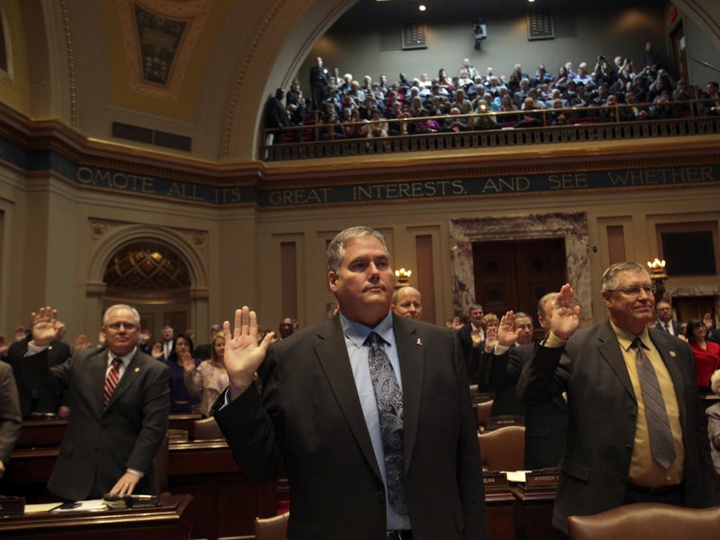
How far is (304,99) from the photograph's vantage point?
13274 mm

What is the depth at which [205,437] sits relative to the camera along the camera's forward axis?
4876mm

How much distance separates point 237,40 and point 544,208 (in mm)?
6410

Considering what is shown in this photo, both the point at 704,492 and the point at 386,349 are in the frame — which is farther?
the point at 704,492

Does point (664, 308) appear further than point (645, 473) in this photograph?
Yes

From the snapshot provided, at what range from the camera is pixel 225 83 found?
11760mm

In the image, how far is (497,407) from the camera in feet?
15.2

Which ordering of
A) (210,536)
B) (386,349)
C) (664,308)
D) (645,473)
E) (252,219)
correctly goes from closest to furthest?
(386,349), (645,473), (210,536), (664,308), (252,219)

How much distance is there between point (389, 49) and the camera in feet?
53.2

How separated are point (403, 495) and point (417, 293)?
2114 millimetres

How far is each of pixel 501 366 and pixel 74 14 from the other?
9.91 m

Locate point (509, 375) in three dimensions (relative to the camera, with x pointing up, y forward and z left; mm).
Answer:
(-535, 3198, -756)

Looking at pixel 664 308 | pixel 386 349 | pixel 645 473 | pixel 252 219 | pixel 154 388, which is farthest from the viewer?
pixel 252 219

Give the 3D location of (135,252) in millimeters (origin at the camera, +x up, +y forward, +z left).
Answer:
(306, 11270, 3984)

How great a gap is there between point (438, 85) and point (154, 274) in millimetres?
7047

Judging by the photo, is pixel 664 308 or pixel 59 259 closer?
pixel 664 308

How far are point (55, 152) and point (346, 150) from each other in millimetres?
4982

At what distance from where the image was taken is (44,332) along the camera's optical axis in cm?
372

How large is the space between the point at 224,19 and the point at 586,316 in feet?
27.4

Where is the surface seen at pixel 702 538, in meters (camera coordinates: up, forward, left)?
(-0.86, 2.02, -1.10)

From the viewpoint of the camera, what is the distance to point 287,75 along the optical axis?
42.3ft

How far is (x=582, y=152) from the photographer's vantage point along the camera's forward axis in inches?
444

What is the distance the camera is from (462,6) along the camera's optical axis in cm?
1604
